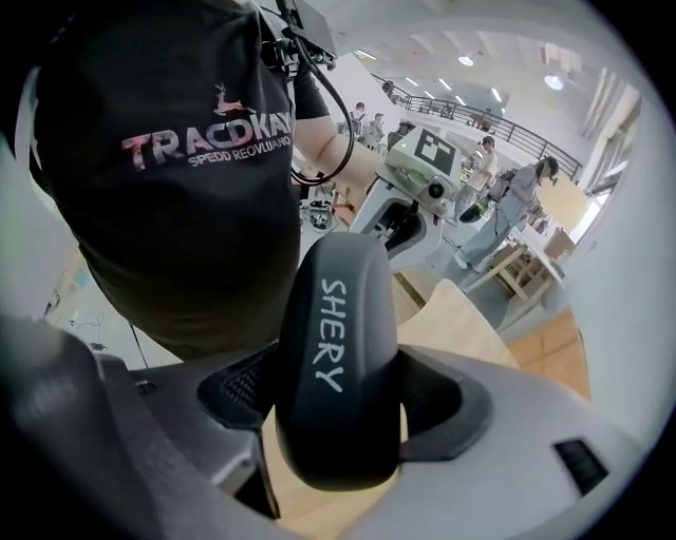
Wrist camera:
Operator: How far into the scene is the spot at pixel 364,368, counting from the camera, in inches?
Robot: Approx. 3.2in.
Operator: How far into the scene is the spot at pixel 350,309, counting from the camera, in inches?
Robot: Approx. 3.7in.
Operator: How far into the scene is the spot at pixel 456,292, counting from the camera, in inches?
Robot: Approx. 24.3in.
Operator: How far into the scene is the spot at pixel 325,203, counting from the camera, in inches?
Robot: Approx. 85.5in.
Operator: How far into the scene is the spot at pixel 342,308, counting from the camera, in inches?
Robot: Approx. 3.7in.
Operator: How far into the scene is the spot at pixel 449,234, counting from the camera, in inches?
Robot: Approx. 80.8in.
